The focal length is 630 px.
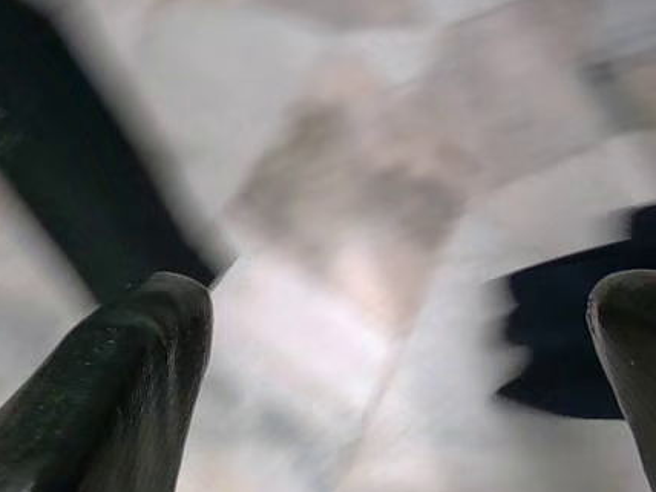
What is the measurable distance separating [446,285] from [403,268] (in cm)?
6.5

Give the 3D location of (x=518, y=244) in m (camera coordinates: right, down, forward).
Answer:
(0.276, -0.003, 0.884)

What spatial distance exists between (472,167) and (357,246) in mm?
216

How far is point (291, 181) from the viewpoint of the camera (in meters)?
0.944

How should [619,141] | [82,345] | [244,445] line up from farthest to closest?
1. [619,141]
2. [244,445]
3. [82,345]

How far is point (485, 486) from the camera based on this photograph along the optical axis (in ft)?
2.524

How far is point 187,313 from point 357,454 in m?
0.744

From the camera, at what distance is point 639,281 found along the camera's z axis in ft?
0.307

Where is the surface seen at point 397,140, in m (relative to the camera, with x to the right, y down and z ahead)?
(0.110, -0.164, 0.966)

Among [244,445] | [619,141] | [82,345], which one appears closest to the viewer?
[82,345]

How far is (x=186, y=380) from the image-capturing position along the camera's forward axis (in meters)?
0.085

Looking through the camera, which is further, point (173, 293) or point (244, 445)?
point (244, 445)

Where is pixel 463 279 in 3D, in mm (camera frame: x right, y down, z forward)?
(192, 47, 869)

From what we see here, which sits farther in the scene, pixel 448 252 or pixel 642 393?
pixel 448 252

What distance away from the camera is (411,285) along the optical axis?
870 millimetres

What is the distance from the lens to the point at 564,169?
0.928 meters

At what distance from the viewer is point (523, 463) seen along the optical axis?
0.781 meters

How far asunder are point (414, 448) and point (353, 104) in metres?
0.531

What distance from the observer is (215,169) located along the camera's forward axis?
0.957 meters

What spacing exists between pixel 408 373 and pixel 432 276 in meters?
0.142

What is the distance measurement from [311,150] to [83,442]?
3.018 ft

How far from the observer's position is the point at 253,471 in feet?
2.566

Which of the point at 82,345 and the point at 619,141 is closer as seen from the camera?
the point at 82,345
